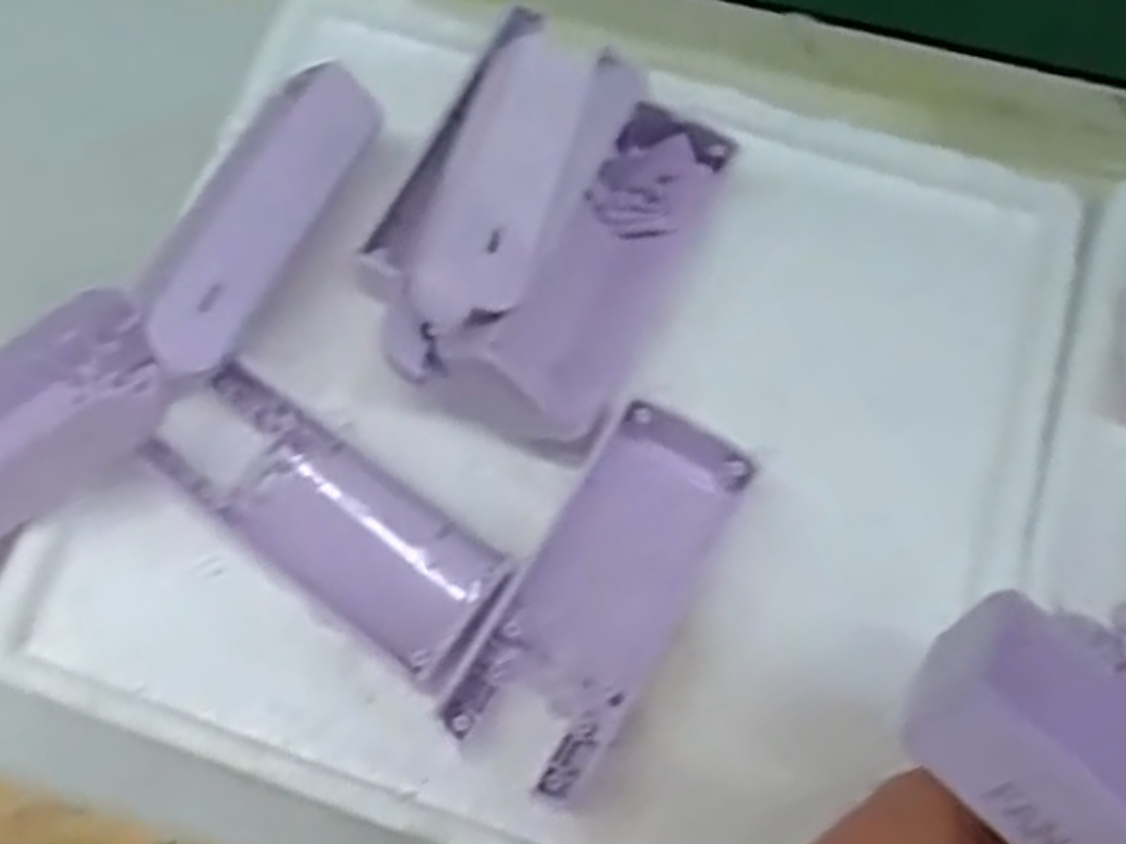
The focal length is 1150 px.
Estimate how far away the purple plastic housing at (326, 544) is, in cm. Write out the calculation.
Edges: (175, 403), (475, 632)
Real size ~ 10.8 cm
Size in pixels = sqrt((475 - 175)**2 + (632 - 403)**2) = 377 px
Depth = focal length * real size / size in pixels = 1150 * 10.8 / 377 = 32.9 cm
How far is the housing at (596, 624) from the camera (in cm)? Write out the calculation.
Edges: (743, 452), (531, 792)
Real size ~ 11.1 cm
Size in pixels = sqrt((743 - 531)**2 + (792 - 452)**2) = 401 px
Depth = focal length * real size / size in pixels = 1150 * 11.1 / 401 = 31.8 cm
